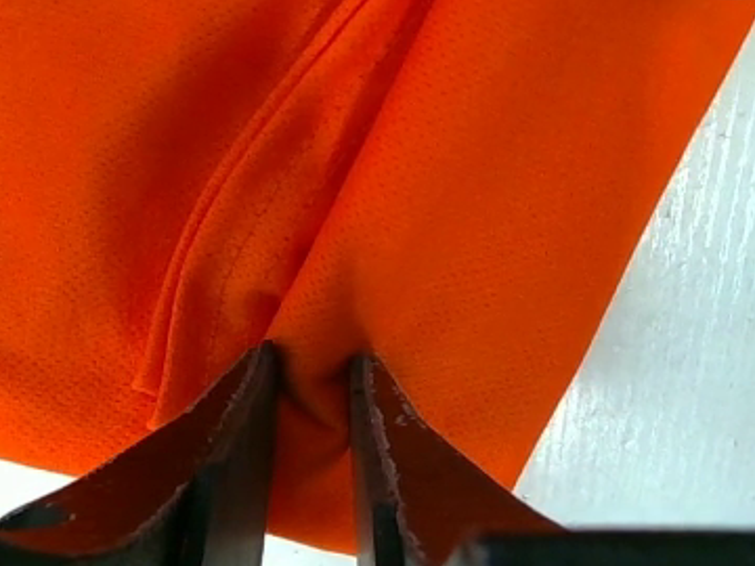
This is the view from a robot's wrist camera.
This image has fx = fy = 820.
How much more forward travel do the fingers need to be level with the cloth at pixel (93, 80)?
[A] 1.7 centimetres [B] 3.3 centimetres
B
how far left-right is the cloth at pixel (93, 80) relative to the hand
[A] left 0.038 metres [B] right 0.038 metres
A
